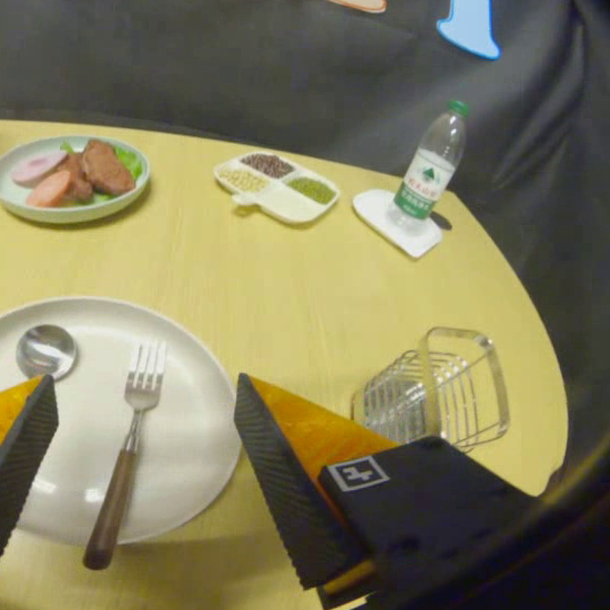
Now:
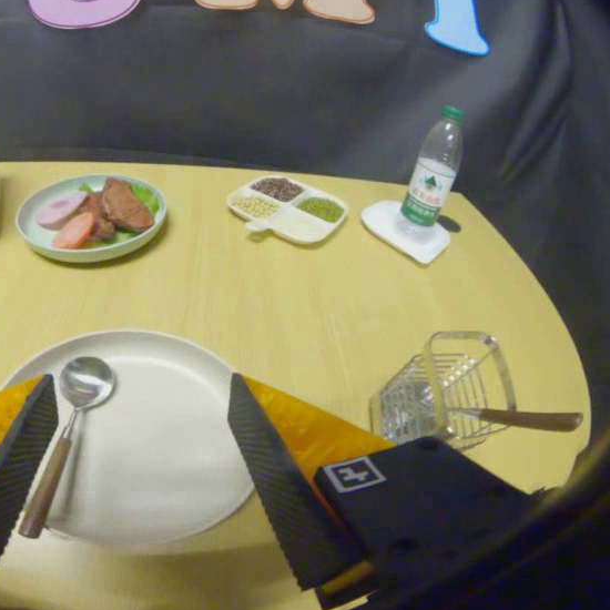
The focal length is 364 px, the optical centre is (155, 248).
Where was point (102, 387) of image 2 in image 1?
[63, 360]
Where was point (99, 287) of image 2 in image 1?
[69, 250]
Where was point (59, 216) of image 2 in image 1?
[35, 174]
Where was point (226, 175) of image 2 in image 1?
[216, 147]
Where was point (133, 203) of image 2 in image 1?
[115, 165]
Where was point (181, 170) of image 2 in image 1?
[168, 138]
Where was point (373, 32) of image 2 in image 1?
[383, 22]
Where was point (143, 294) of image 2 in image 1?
[116, 261]
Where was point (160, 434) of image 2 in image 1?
[123, 415]
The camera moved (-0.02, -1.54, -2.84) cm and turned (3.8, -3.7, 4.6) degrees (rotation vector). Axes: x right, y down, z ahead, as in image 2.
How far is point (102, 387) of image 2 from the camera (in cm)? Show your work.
Same point in image 1: (63, 360)
Lens distortion: too large to triangulate
Estimated depth ≈ 28.0 cm
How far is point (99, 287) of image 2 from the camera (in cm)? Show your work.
Same point in image 1: (69, 250)
Lens distortion: too large to triangulate
Estimated depth ≈ 40.7 cm
